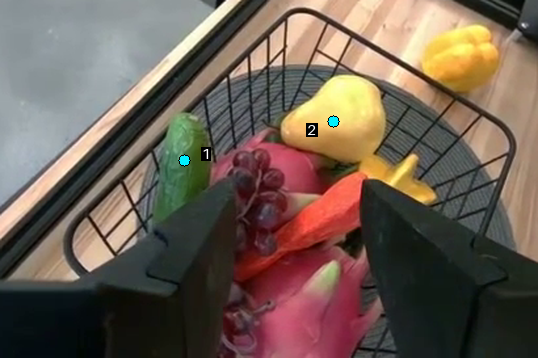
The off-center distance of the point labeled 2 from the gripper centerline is 4.5 cm to the right.
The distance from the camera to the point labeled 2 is 36.5 cm.
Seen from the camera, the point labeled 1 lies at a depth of 28.6 cm.
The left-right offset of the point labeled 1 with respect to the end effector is 6.7 cm to the left.
